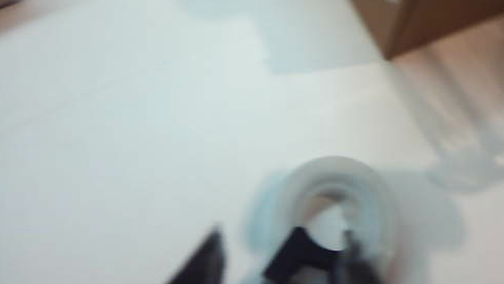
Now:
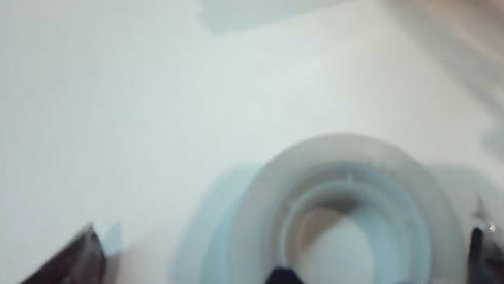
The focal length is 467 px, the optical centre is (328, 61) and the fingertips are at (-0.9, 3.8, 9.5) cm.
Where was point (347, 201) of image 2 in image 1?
[339, 195]
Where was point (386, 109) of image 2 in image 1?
[372, 143]
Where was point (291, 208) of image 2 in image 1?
[307, 195]
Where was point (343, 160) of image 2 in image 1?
[340, 172]
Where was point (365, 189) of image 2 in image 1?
[351, 190]
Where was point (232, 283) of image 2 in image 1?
[272, 231]
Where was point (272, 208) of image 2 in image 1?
[296, 193]
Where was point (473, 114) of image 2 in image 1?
[425, 153]
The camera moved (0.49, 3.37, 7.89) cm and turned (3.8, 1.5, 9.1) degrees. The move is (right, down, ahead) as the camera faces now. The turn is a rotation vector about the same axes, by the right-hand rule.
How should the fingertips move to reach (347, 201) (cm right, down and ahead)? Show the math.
Match in image 1: (339, 195)
Lens distortion: small
Corrected for the turn = (339, 195) rotated by (-3.8, -1.5, -9.1) degrees = (351, 226)
Disparity in y = 226 - 201 = 25 px
Pixels from centre = 226 - 61 = 165 px
Depth = (focal length * move down - pixels from centre * move ahead) / disparity = (467 * 3.37 - 165 * 7.89) / 25 = (1573.79 - 1301.85) / 25 = 271.94 / 25 = 10.9 cm
Right of the camera = (x - centre x) * depth / focal length = (347 - 328) * 10.9 / 467 = 0.4 cm
Down from the camera = (y - centre y) * depth / focal length = (201 - 61) * 10.9 / 467 = 3.3 cm
From the fingertips = (right, down, depth) - fingertips = (0.4, 3.3, 10.9) - (-0.9, 3.8, 9.5) = (1.3, -0.5, 1.4) cm
Is that point where the fingertips would close? maybe
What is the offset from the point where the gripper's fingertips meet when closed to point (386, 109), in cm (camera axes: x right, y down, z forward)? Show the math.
Match in image 1: (372, 143)
Lens distortion: small
Corrected for the turn = (372, 143) rotated by (-3.8, -1.5, -9.1) degrees = (375, 168)
Disparity in y = 168 - 109 = 59 px
Pixels from centre = 168 - 61 = 107 px
Depth = (focal length * move down - pixels from centre * move ahead) / disparity = (467 * 3.37 - 107 * 7.89) / 59 = (1573.79 - 844.23) / 59 = 729.56 / 59 = 12.4 cm
Right of the camera = (x - centre x) * depth / focal length = (386 - 328) * 12.4 / 467 = 1.5 cm
Down from the camera = (y - centre y) * depth / focal length = (109 - 61) * 12.4 / 467 = 1.3 cm
From the fingertips = (right, down, depth) - fingertips = (1.5, 1.3, 12.4) - (-0.9, 3.8, 9.5) = (2.4, -2.5, 2.9) cm
Is that point where the fingertips would close? no
